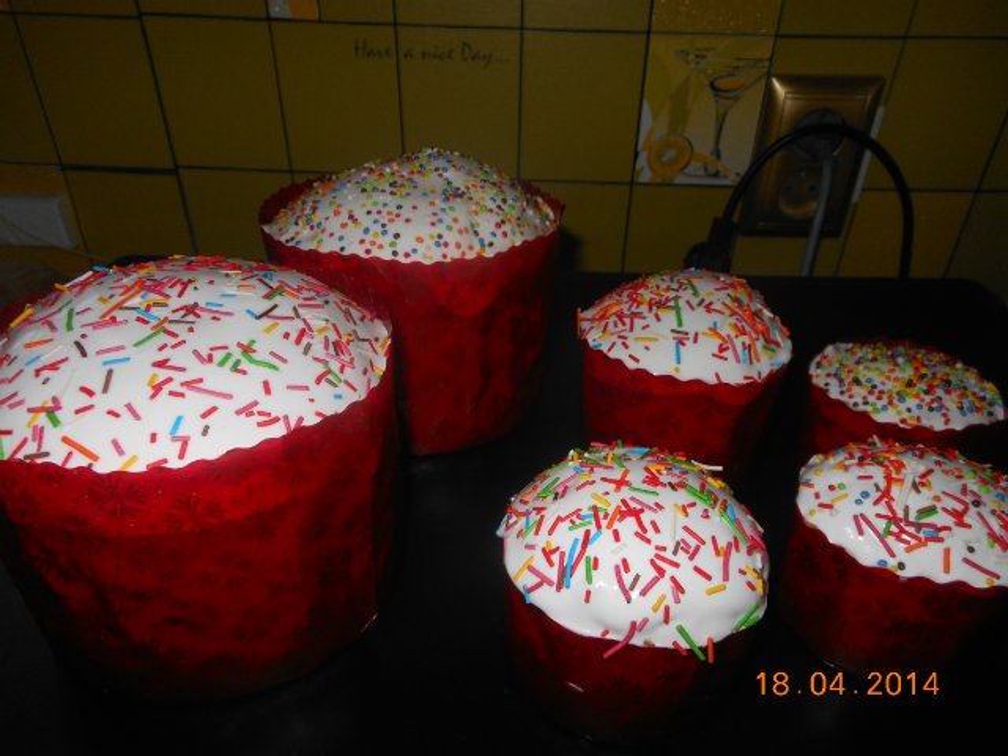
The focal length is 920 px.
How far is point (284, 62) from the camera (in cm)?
49.2
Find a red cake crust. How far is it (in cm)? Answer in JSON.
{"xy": [611, 678], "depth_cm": 28.6}
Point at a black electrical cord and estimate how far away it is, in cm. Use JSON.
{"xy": [728, 229], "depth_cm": 44.8}
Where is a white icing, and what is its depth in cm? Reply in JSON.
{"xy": [415, 211], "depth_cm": 36.6}
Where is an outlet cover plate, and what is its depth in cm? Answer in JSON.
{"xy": [794, 166], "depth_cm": 50.3}
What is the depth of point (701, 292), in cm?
37.8
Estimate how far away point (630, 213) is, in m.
0.530
